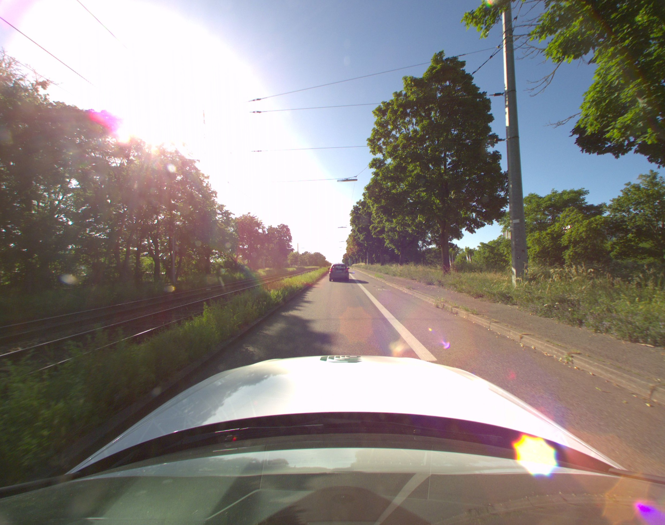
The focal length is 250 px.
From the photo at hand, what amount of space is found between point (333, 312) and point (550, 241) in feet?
118

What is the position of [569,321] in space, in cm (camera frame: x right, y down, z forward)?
(497, 129, 533)

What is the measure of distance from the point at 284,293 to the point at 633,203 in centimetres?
3585

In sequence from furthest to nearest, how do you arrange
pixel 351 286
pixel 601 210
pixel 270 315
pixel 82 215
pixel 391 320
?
pixel 601 210
pixel 82 215
pixel 351 286
pixel 270 315
pixel 391 320

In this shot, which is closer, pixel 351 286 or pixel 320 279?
pixel 351 286

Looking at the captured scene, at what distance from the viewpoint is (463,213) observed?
1536 cm

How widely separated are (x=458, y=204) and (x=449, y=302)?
260 inches

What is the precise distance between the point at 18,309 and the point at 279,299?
320 inches

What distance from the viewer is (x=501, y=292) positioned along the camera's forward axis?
8395mm

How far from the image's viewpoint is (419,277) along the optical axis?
51.5 feet

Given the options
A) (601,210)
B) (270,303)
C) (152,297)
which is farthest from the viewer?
(601,210)

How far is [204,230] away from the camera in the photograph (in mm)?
27389

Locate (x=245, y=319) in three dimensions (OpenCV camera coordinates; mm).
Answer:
(-2122, 1335, 5778)

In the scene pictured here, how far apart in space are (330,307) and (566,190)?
4421 centimetres

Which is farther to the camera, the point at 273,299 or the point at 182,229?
the point at 182,229

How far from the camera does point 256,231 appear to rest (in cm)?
5133

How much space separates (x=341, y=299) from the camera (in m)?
10.2

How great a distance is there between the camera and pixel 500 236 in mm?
74396

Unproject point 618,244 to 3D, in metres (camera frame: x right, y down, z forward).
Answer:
(30.73, -1.82, 27.17)

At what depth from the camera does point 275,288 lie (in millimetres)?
9307

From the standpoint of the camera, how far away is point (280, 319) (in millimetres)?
6725

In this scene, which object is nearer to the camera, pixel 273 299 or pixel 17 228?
pixel 273 299

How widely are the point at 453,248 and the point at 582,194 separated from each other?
75.3 feet
